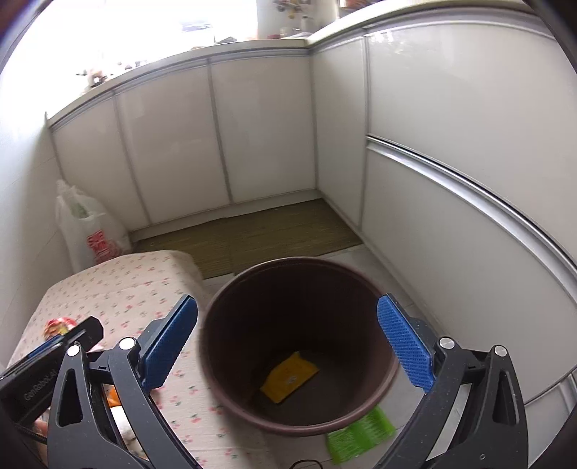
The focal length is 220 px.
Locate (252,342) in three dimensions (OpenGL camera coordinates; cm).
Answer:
(-6.6, -19.5, -37.3)

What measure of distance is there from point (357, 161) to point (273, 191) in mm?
448

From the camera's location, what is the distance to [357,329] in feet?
1.11

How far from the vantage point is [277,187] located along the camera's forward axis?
0.98 m

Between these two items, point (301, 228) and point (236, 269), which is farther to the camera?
point (301, 228)

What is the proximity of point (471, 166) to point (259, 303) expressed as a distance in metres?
0.42

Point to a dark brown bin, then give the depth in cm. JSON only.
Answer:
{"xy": [299, 343], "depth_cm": 45.7}

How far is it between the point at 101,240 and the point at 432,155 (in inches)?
42.92

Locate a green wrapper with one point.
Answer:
(360,431)

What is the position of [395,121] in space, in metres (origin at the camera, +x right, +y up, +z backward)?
(0.243, 0.260, -0.416)

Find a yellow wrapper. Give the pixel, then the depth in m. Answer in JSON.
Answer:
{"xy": [290, 376], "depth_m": 0.419}

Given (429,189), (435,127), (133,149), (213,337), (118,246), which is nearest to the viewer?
(213,337)

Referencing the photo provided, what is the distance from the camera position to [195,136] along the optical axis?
74.6cm

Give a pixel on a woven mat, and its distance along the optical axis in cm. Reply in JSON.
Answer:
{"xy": [252, 234], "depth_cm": 89.8}

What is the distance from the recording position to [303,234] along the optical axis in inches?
34.44

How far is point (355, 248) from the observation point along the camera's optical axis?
2.571 ft

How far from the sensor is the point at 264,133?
821 millimetres

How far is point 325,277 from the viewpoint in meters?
0.34

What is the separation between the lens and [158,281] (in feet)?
1.18

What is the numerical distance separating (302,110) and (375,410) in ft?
3.28

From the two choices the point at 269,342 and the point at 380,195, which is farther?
the point at 380,195
